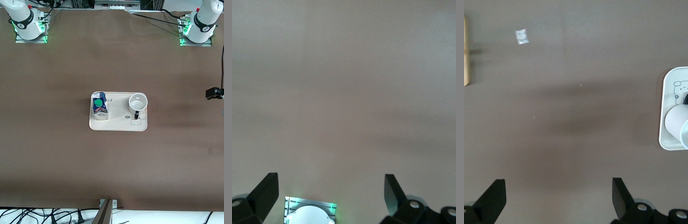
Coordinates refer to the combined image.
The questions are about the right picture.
forward TCP travel left to the tray at (667, 93) (m) ... 0.29
Camera frame vertical offset sign from the gripper's centerline for the tray at (667, 93) ... up
required lateral move for the tray at (667, 93) ... right
